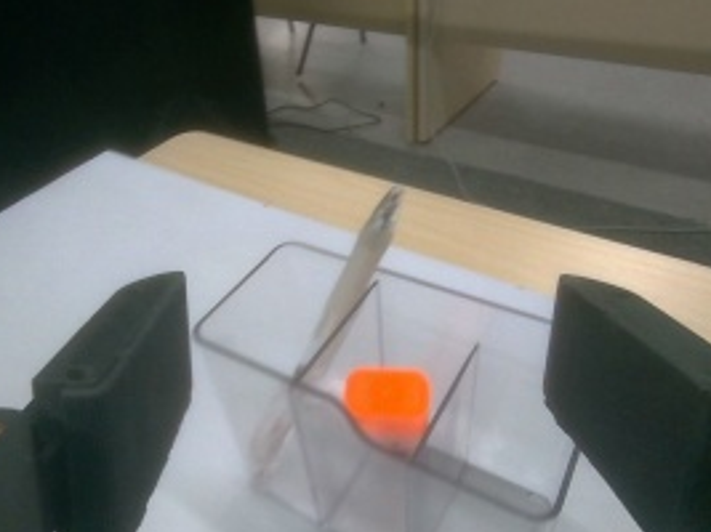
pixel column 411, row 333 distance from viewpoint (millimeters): 230
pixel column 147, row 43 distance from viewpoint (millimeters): 1034
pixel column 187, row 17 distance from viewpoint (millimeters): 1108
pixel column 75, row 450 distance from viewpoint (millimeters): 64
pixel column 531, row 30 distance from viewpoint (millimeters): 1510
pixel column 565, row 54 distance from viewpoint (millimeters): 1504
